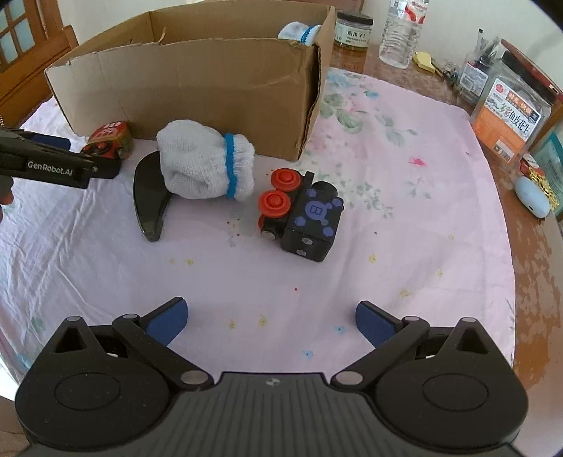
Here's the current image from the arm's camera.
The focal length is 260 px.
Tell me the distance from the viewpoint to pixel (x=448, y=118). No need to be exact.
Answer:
The depth is 0.27 m.
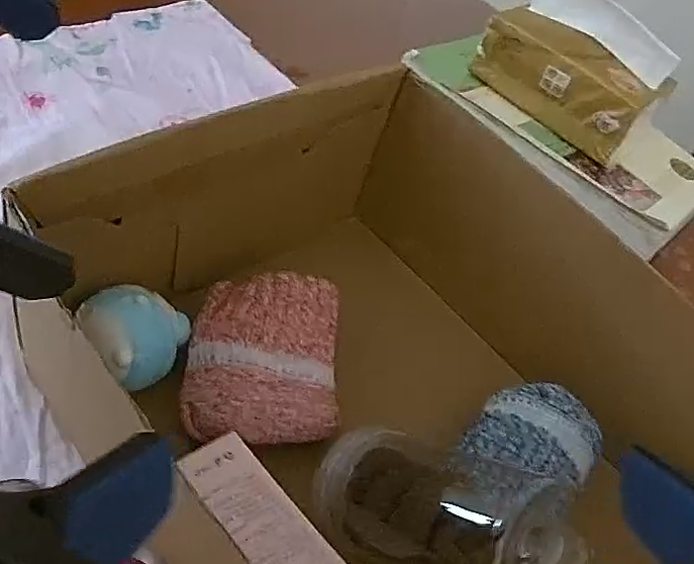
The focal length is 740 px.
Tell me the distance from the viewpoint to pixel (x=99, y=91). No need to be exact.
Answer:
The depth is 0.45 m.
